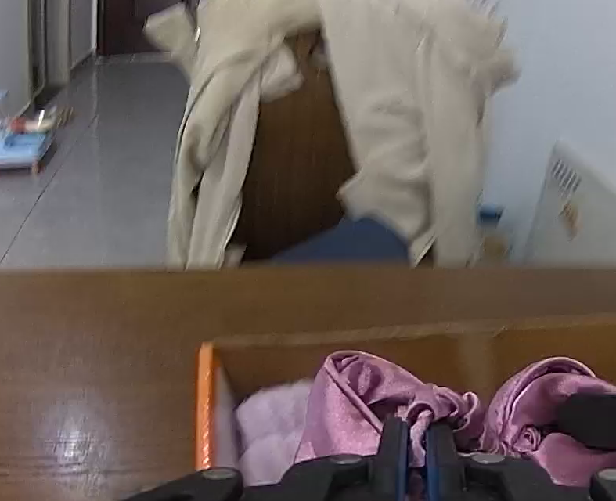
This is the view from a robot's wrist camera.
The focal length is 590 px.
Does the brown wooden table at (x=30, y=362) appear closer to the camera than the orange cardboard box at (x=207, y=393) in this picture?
No
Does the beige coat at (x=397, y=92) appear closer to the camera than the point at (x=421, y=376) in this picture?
No
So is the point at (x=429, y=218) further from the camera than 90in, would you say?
No
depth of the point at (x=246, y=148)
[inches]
35in
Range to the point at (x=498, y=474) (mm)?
95mm
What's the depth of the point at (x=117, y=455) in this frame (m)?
0.30m
